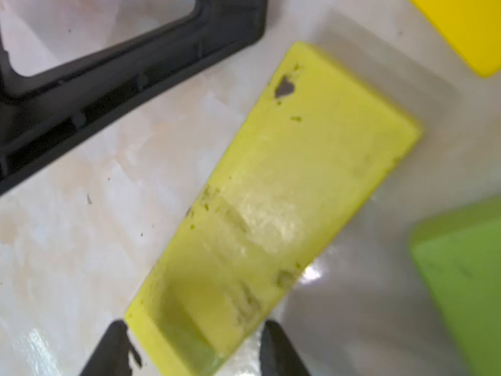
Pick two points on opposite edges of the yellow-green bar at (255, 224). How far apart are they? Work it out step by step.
Physical size ≈ 2.7 cm
Edge pixels: (206, 182), (306, 268)
Size in the image = √((306 - 206)² + (268 - 182)²) = 132 px
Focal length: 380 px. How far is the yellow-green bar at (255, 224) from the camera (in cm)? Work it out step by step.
Distance from the camera = focal length × physical size / size in the image = 380 × 2.7 / 132 = 7.8 cm
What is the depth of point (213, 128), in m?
0.105
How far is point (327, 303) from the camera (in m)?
0.092
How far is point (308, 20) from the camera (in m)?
0.089
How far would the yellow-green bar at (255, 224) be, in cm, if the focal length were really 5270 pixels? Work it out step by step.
Distance from the camera = focal length × physical size / size in the image = 5270 × 2.7 / 132 = 107.8 cm
